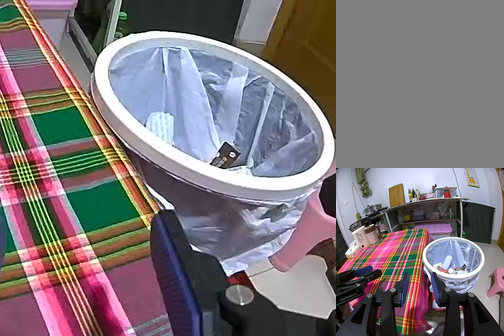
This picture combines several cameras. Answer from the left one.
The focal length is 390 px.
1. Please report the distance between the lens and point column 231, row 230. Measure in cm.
30.5 cm
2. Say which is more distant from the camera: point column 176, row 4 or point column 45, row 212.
point column 176, row 4
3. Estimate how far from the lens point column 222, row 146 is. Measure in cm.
46.0 cm
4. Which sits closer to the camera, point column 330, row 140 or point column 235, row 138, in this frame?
point column 330, row 140
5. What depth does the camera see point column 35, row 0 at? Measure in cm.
83.8 cm
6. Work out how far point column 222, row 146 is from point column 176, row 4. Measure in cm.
109.5 cm
